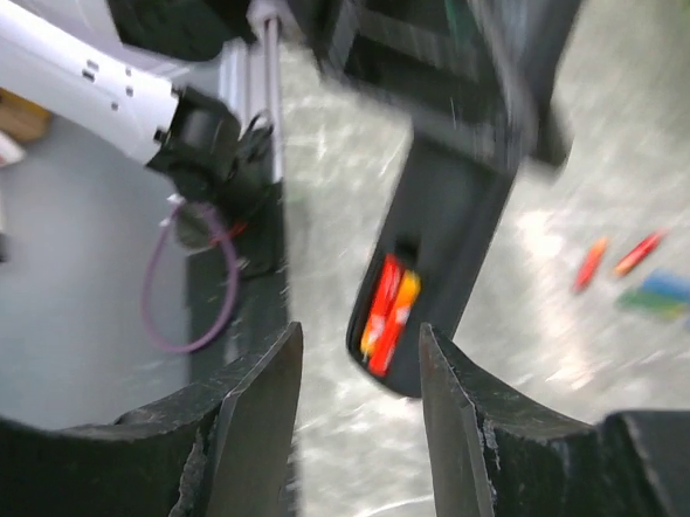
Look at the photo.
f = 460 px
How far off is the remote at [449, 221] from the hand's fingertips? Answer in millimeters. Just the number.
55
